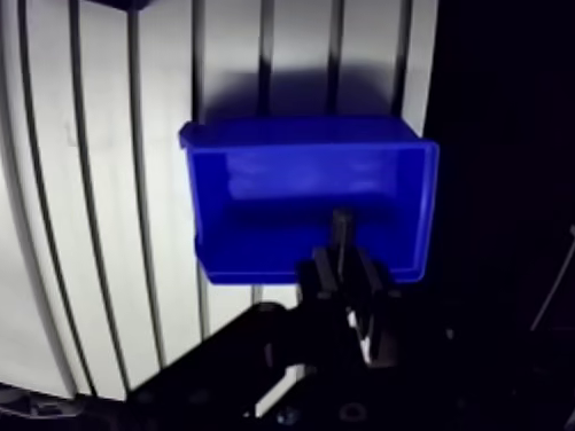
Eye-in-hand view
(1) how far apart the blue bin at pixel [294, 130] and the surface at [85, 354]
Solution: 0.354 meters
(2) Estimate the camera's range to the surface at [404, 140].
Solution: 0.263 meters
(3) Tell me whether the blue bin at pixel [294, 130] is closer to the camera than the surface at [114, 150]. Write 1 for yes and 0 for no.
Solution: 1
